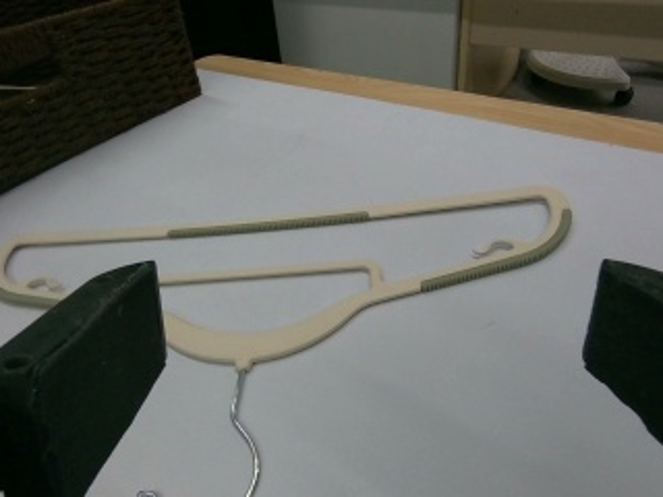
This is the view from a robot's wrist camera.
Of pixel column 355, row 259 and pixel column 396, row 369, the more remote from the camera is pixel column 355, row 259.
Checking pixel column 583, row 94 against pixel column 320, row 288, the one with less depth is pixel column 320, row 288.
The estimated depth of pixel column 632, row 301 from the camera is 8.4 cm.
The straight-line distance between pixel column 355, row 259 and pixel column 170, row 170 is 21.3 cm.
